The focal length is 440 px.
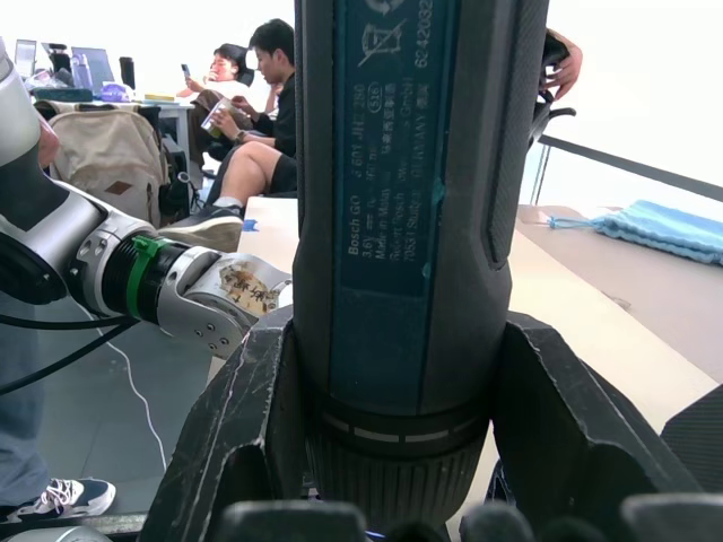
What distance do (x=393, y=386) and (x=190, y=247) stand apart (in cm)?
24.6

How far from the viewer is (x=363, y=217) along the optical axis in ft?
0.20

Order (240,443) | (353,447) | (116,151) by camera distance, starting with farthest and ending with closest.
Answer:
1. (116,151)
2. (353,447)
3. (240,443)

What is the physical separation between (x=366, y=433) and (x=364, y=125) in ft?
0.16

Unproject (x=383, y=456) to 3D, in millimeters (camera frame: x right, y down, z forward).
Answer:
(4, 33, 77)

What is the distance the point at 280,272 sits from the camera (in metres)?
0.28

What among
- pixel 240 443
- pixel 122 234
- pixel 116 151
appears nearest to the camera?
pixel 240 443

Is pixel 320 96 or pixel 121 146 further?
pixel 121 146

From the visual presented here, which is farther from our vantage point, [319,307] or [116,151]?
[116,151]

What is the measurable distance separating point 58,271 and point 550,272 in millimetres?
476

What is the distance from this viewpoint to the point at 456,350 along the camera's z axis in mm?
69

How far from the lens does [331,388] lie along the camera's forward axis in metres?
0.07

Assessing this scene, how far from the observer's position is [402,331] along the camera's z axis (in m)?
0.07

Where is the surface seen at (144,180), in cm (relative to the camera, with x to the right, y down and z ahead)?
(-57.1, -23.0, 117.5)

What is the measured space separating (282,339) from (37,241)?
0.26 meters

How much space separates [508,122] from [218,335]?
238mm

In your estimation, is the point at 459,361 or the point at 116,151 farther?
the point at 116,151

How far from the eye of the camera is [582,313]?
1.411ft

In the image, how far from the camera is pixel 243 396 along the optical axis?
0.06 meters

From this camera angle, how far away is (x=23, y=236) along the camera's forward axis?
0.847 feet

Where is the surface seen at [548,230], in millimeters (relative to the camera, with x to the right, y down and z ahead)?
(282, -54, 666)

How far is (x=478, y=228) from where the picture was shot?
0.06 metres
